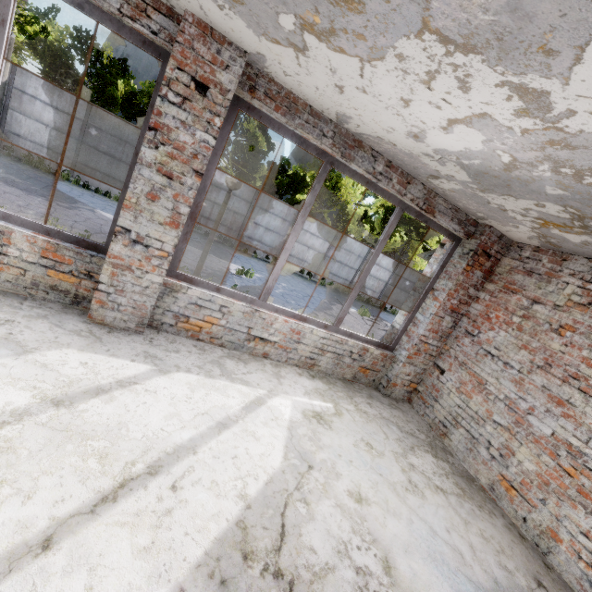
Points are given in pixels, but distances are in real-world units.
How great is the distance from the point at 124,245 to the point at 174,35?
206 centimetres

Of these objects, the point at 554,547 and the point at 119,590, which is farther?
the point at 554,547

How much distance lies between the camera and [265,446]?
9.30ft

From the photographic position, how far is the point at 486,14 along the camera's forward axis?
1333 mm

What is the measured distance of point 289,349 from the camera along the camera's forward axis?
447 centimetres

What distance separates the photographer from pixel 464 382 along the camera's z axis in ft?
15.0

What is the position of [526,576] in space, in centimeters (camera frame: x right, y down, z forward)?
(222, 270, 284)

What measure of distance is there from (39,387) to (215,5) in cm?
329

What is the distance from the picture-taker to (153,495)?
198 centimetres

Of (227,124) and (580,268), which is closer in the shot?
(227,124)

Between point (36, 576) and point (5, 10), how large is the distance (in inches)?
161

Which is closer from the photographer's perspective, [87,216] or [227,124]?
[227,124]

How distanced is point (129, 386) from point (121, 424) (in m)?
0.46

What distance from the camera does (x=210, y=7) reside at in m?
2.38

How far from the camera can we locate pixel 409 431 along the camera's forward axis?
14.4 ft

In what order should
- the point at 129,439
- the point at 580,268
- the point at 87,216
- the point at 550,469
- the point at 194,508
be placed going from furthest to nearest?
1. the point at 87,216
2. the point at 580,268
3. the point at 550,469
4. the point at 129,439
5. the point at 194,508

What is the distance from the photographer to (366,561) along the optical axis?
2240 mm

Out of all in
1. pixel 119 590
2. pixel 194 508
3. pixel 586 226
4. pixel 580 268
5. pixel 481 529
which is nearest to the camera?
pixel 119 590

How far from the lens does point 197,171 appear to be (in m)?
3.07

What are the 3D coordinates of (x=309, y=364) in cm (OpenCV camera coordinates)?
(21, 109, 469)

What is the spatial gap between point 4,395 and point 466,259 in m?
5.48

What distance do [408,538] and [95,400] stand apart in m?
2.94

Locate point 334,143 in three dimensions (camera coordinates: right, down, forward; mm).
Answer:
(459, -1820, 3541)
